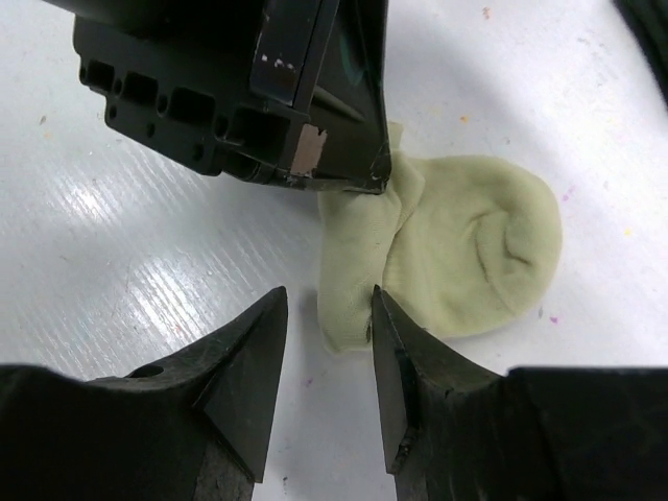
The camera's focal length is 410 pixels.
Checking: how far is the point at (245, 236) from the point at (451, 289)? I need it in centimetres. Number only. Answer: 8.8
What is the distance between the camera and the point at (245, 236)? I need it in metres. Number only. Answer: 0.173
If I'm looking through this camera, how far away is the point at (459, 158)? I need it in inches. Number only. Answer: 6.7
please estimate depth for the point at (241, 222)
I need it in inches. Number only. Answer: 6.8
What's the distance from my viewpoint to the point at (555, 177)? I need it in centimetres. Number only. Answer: 18.5
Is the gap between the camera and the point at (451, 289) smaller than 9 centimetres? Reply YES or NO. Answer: NO
